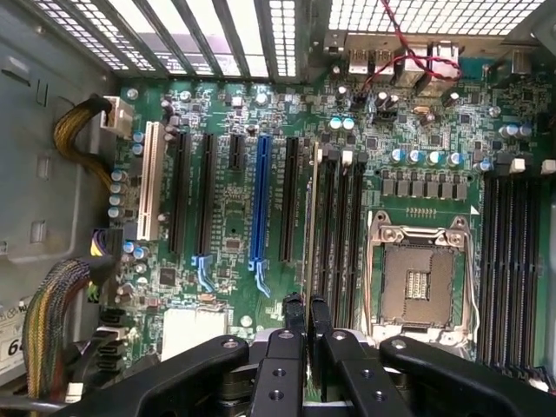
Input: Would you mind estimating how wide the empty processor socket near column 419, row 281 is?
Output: About 0.047 m, judging by the image.
